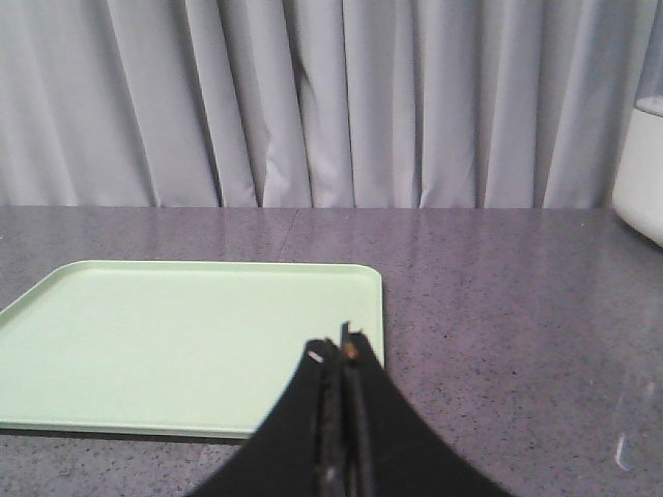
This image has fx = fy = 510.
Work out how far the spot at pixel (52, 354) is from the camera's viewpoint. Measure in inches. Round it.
18in

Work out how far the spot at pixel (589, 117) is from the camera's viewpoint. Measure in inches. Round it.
29in

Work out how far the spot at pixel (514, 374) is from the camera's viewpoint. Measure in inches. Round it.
17in

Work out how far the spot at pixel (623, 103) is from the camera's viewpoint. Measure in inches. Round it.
28in

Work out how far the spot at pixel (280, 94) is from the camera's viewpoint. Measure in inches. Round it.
30in

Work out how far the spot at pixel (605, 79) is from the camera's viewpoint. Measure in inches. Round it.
28in

